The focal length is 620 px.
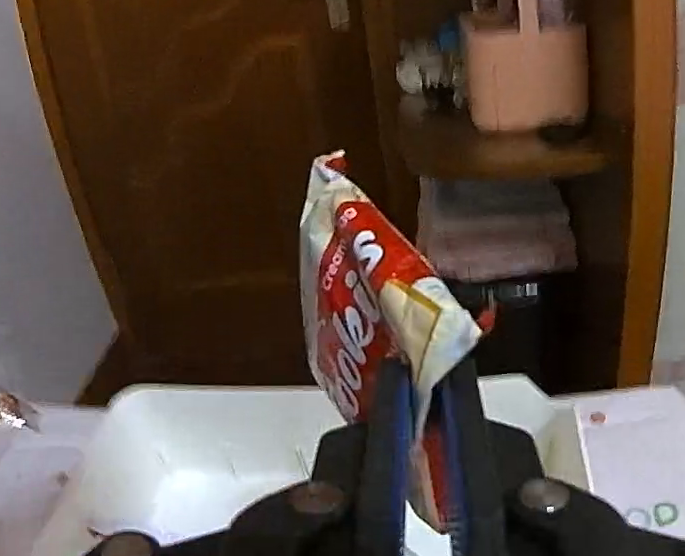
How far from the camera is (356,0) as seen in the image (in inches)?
47.37

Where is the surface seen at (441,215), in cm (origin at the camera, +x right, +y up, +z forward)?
(18.4, 11.5, 112.1)

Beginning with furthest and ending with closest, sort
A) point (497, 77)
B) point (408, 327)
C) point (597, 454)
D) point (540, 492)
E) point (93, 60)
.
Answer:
point (93, 60)
point (497, 77)
point (597, 454)
point (408, 327)
point (540, 492)

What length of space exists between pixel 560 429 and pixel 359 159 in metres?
1.107

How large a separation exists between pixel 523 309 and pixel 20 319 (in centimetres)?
111.8

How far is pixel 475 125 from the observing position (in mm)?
878

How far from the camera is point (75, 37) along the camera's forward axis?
1.317 metres

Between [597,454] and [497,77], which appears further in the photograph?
[497,77]

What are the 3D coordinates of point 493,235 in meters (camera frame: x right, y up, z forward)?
(0.269, 0.074, 1.065)

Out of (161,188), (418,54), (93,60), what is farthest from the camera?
(161,188)

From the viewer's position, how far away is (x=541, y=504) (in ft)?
0.256

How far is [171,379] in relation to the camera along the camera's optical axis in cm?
162.1

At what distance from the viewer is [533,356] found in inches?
44.02

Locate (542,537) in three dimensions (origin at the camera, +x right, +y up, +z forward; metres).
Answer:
(0.026, -0.036, 0.075)

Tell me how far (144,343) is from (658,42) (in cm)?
158.8

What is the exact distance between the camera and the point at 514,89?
809 millimetres

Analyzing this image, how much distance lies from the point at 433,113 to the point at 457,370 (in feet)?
3.037

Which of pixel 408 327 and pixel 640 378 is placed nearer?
pixel 408 327

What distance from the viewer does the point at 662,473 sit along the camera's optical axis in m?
0.371

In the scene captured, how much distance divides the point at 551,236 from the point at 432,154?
1.082 feet

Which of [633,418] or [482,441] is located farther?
[633,418]

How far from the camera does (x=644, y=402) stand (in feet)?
1.412

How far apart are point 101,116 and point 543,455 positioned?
1.375 metres
